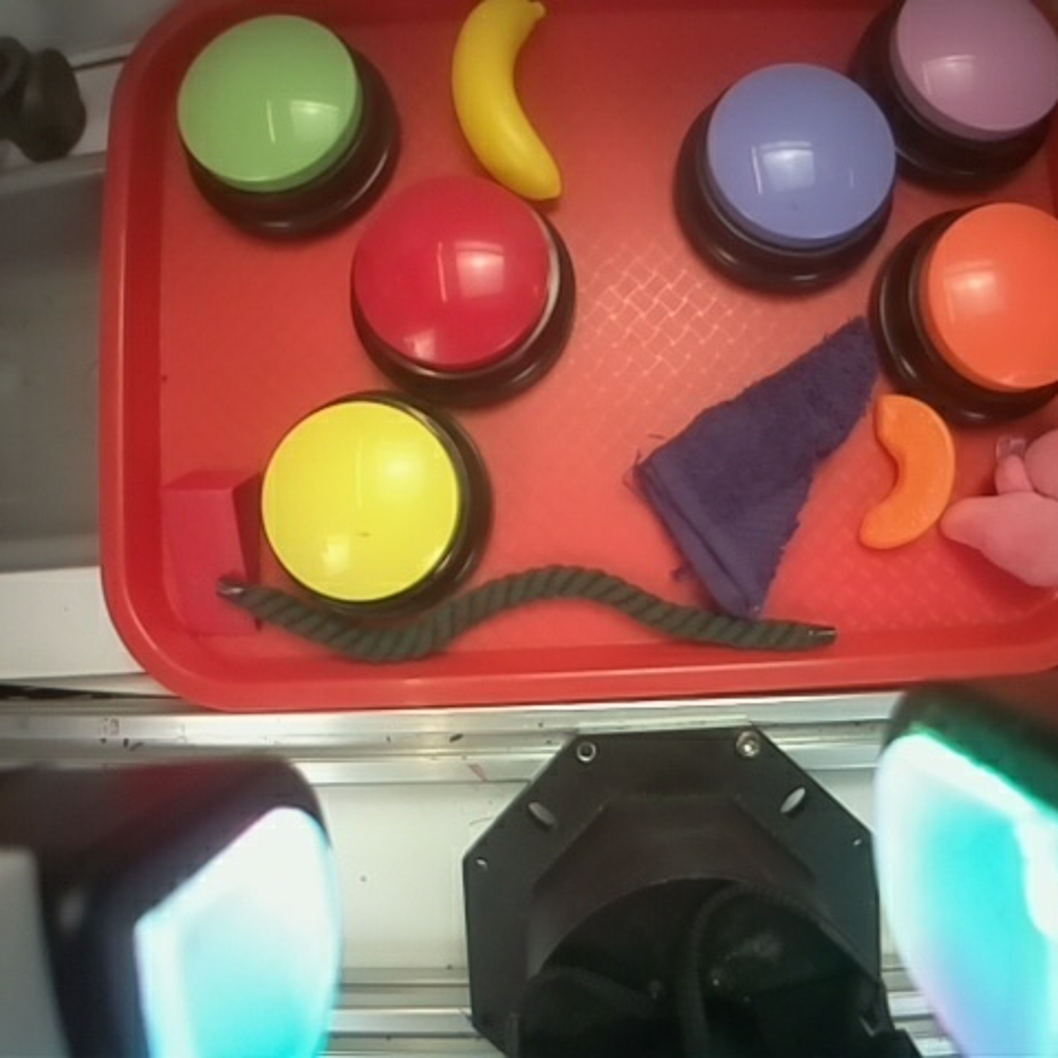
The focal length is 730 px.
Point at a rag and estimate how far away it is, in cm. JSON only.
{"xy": [761, 472], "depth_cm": 27.5}
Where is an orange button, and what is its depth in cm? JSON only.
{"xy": [1006, 298], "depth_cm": 25.9}
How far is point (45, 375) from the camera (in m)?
0.287
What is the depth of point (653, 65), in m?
0.292
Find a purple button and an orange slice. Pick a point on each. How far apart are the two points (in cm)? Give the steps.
Purple button: at (799, 159), depth ≈ 25.9 cm
Orange slice: at (909, 468), depth ≈ 27.9 cm
Difference in the image plane ≈ 12.0 cm
Depth difference = 27.9 - 25.9 = 2.0 cm
Straight-line distance = √(difference in the image plane² + depth difference²) = √(12.0² + 2.0²) = 12.2 cm
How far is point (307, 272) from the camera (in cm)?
28.8
